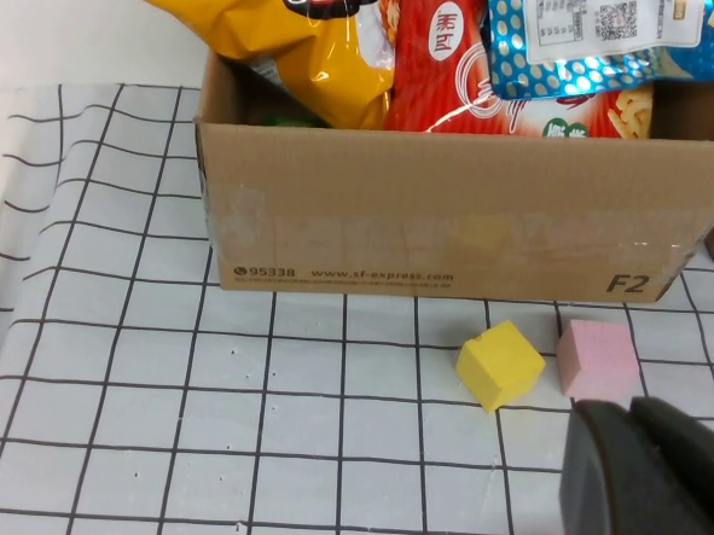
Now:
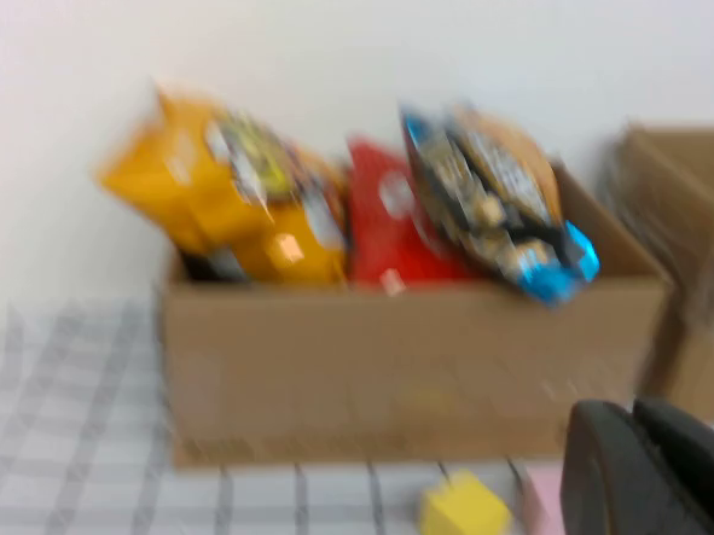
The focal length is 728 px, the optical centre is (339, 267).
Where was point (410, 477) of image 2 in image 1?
[452, 312]
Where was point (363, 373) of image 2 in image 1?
[412, 220]
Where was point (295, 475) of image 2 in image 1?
[342, 303]
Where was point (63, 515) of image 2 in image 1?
[120, 324]
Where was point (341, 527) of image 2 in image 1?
[379, 358]
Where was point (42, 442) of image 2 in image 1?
[100, 249]
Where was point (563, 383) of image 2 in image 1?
[626, 240]
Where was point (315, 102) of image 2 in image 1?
out of view
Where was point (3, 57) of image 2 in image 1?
out of view
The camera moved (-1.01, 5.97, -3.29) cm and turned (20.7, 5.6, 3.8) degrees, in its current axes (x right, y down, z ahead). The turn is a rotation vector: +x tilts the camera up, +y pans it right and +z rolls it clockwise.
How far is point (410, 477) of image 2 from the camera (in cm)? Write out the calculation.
Match in image 1: (452, 312)
Lens distortion: small
With the camera's turn undone = (452, 312) rotated by (-20.7, -5.6, -3.8) degrees = (398, 586)
Parallax in y = 586 - 477 = 109 px
Pixels from centre = 586 - 267 = 319 px
Depth = (focal length × move down - pixels from centre × move ahead) / parallax = (728 × 5.97 - 319 × (-3.29)) / 109 = (4346.16 - (-1049.51)) / 109 = 5395.67 / 109 = 49.5 cm
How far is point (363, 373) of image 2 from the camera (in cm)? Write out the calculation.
Match in image 1: (412, 220)
Lens distortion: small
With the camera's turn undone = (412, 220) rotated by (-20.7, -5.6, -3.8) degrees = (347, 487)
Parallax in y = 487 - 373 = 114 px
Pixels from centre = 487 - 267 = 220 px
Depth = (focal length × move down - pixels from centre × move ahead) / parallax = (728 × 5.97 - 220 × (-3.29)) / 114 = (4346.16 - (-723.8)) / 114 = 5069.96 / 114 = 44.5 cm
